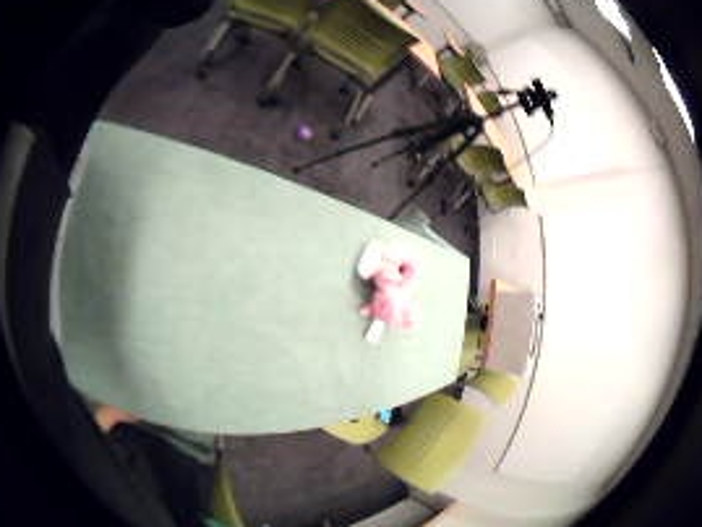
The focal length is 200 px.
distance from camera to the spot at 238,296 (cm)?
26.7 centimetres from the camera.
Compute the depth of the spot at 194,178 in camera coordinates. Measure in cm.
About 23.0 centimetres from the camera.
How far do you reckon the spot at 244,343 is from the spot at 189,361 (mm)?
Best guess: 93 millimetres.
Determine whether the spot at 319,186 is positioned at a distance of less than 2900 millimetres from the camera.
Yes.
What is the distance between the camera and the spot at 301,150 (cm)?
Roughly 106.7 centimetres from the viewpoint.
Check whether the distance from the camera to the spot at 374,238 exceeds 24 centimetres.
Yes.
